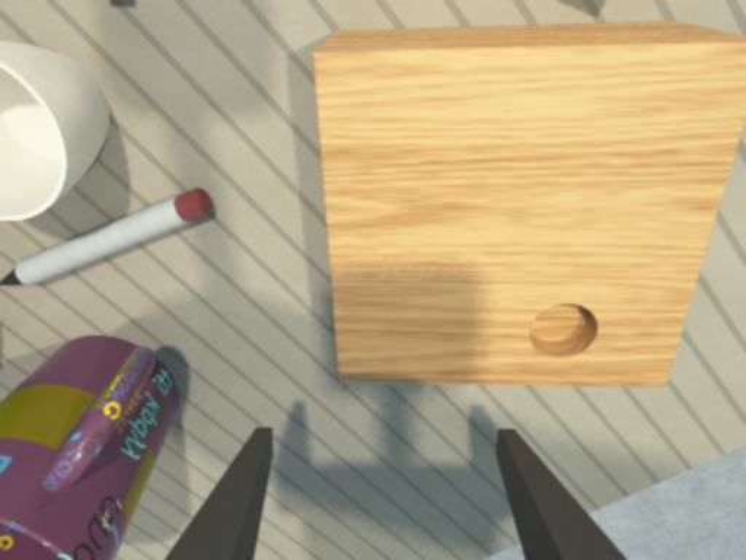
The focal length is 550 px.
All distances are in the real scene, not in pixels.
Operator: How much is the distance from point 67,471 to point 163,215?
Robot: 95 millimetres
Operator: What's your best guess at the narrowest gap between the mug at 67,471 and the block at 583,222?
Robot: 73 millimetres
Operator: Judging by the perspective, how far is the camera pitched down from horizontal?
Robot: 60 degrees
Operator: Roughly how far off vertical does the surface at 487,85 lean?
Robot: 90 degrees
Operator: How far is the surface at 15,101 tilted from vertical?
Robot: 90 degrees
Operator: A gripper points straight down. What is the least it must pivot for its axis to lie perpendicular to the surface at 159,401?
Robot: 86 degrees
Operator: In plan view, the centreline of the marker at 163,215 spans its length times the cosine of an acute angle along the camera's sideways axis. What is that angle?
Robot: 23 degrees
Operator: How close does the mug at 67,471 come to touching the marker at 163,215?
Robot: 32 millimetres
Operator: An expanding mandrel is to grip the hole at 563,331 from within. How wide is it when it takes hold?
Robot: 21 millimetres
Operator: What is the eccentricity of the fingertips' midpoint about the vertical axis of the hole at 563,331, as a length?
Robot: 66 millimetres
